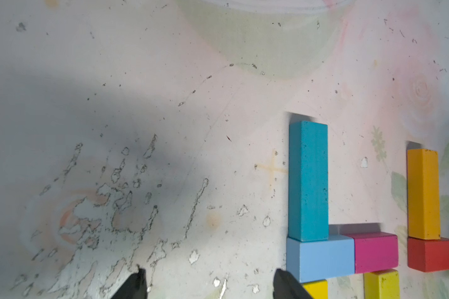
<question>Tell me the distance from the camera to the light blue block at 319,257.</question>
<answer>0.163m</answer>
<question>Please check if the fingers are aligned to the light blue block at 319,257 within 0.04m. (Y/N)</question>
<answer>N</answer>
